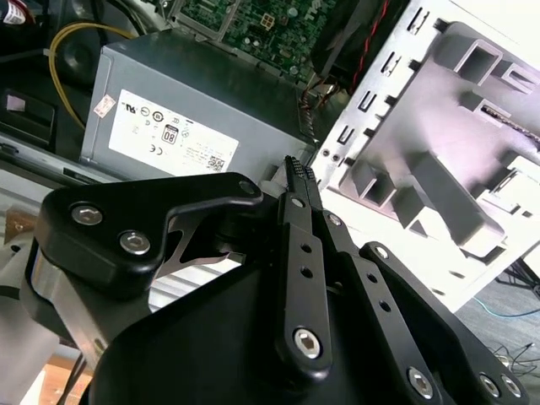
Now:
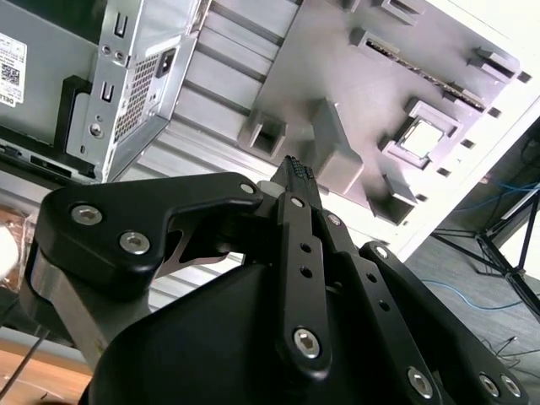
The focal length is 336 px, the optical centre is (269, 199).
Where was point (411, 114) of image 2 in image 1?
[509, 167]
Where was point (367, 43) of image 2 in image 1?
[482, 109]
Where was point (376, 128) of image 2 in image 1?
[471, 177]
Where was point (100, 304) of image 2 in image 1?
on the gripper
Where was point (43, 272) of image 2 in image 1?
on the gripper
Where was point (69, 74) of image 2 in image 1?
[271, 165]
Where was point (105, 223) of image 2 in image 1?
on the gripper
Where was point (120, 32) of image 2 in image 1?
[343, 140]
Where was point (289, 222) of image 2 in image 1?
on the gripper
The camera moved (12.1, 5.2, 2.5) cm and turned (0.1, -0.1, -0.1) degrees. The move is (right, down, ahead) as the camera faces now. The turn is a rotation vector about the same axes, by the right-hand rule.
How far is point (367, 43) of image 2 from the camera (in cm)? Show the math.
In image 1: (482, 109)
Lens distortion: small
Without the rotation = (482, 109) rotated by (-0.1, 0.1, 0.1) degrees = (483, 110)
Parallax in x = 483 − 367 = 116 px
Pixels from centre = 483 − 269 = 214 px
Depth = (focal length × move right − pixels from centre × move ahead) / parallax = (336 × 12.1 − 214 × 2.5) / 116 = (4065.6 − 535) / 116 = 3530.6 / 116 = 30.4 cm
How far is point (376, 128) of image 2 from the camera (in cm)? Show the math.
In image 1: (471, 177)
Lens distortion: small
Without the rotation = (471, 177) rotated by (-0.1, 0.1, 0.1) degrees = (472, 178)
Parallax in x = 472 − 376 = 96 px
Pixels from centre = 472 − 269 = 203 px
Depth = (focal length × move right − pixels from centre × move ahead) / parallax = (336 × 12.1 − 203 × 2.5) / 96 = (4065.6 − 507.5) / 96 = 3558.1 / 96 = 37.1 cm
